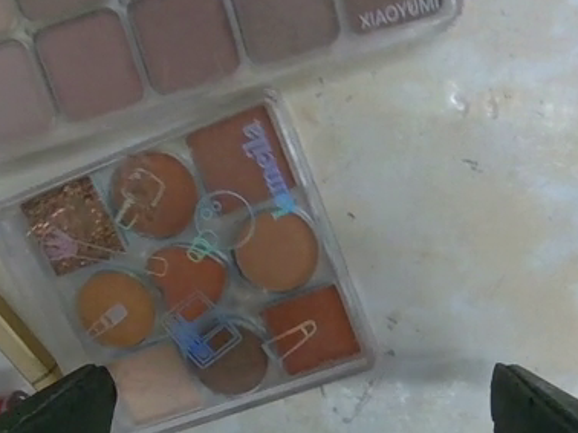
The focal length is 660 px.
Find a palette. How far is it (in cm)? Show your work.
Location: (168, 248)
Opposite edges: (128, 149), (228, 414)
Size in pixels = √((228 − 128)² + (414 − 149)²) = 283 px
True size ≈ 6.9 cm
Depth = focal length × true size ÷ size in pixels = 660 × 6.9 ÷ 283 = 16.1 cm
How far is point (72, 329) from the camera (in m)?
0.163
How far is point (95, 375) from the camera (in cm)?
14.0
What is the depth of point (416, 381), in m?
0.163
